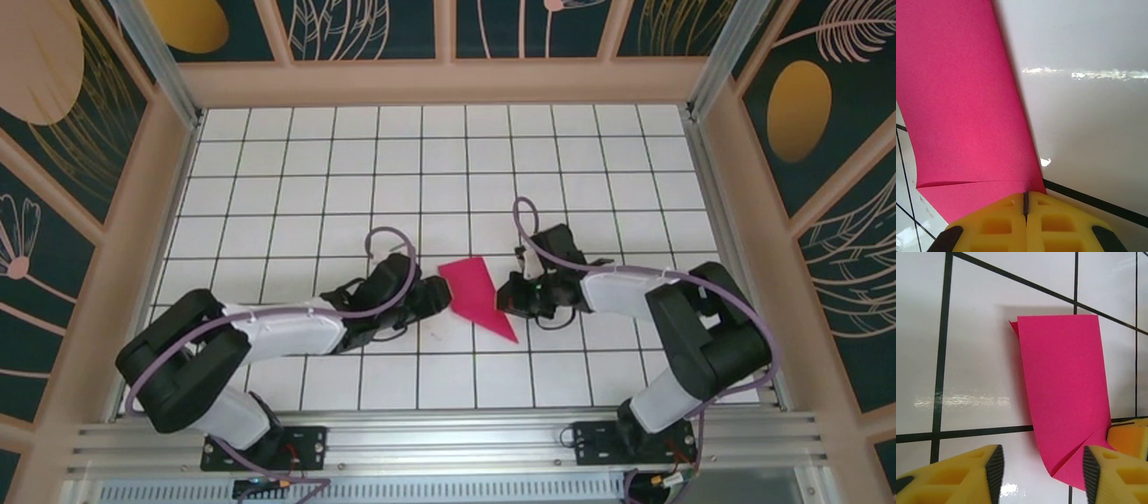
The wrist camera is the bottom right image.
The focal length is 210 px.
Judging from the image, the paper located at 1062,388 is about 132 mm long.
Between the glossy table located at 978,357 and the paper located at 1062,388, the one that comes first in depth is the glossy table.
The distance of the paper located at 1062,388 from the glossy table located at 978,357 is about 66 mm.
